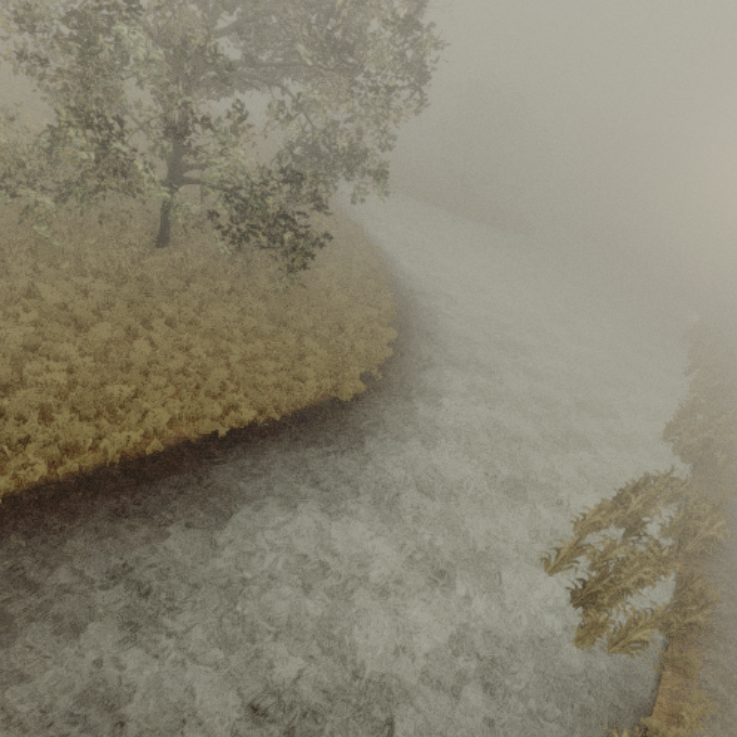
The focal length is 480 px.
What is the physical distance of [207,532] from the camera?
9895 mm

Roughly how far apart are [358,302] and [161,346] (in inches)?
410

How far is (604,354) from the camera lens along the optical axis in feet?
106

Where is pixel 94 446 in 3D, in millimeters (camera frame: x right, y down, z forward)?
(-6121, 1726, 10135)

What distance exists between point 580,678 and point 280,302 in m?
14.4

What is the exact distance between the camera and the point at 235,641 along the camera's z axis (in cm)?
856

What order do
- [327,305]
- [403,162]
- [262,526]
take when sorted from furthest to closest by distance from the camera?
[403,162] → [327,305] → [262,526]

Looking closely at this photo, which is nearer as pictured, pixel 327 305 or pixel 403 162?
pixel 327 305

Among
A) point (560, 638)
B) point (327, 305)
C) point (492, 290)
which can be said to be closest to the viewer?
point (560, 638)

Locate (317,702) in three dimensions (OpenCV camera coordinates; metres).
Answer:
(-0.93, 5.85, 8.43)

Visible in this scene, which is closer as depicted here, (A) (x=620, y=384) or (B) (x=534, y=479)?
(B) (x=534, y=479)

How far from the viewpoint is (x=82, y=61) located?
1038 cm

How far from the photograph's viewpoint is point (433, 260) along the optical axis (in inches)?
1314

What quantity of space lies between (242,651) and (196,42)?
13.4m

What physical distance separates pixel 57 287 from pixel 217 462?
768 centimetres

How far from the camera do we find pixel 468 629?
11.0 metres

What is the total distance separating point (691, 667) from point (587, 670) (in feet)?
9.17

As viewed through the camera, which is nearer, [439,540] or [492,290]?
[439,540]

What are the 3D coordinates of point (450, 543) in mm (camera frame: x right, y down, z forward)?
(2127, 4593, 12901)

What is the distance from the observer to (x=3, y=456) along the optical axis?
356 inches
